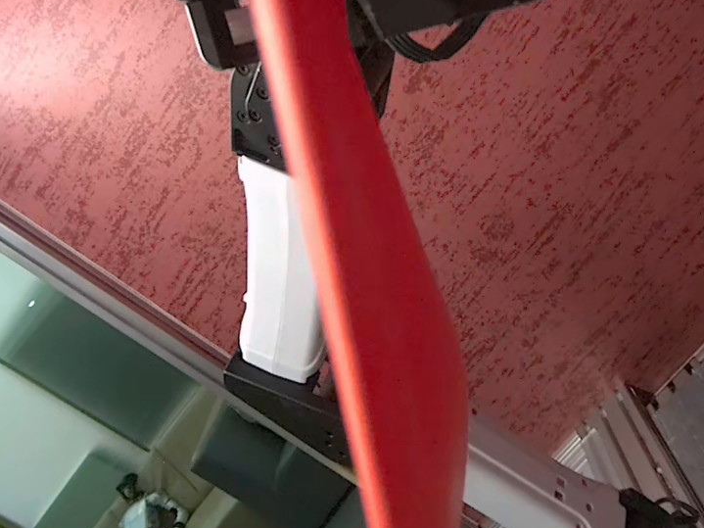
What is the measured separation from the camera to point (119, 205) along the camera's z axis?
0.776m

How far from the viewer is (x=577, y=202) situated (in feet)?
2.470

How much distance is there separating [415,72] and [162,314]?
0.395 m

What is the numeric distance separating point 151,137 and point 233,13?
596 mm

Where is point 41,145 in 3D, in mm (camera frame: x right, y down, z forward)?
(-326, -122, 756)

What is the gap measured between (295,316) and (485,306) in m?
0.443

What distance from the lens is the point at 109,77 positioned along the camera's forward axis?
72.8cm

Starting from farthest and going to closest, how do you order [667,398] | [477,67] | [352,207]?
1. [667,398]
2. [477,67]
3. [352,207]

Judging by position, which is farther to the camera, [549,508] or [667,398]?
[667,398]

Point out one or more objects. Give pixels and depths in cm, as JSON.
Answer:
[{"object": "paper", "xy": [327, 159], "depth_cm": 6.6}]

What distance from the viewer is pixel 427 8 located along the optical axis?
0.495ft

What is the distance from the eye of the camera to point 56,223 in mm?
786

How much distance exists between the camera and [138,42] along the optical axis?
713 mm

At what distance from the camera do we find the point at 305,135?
64mm

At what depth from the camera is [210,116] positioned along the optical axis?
29.05 inches

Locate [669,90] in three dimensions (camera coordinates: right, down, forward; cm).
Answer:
(36.4, -18.5, 70.0)

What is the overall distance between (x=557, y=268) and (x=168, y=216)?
18.11 inches

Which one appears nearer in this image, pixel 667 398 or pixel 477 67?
pixel 477 67
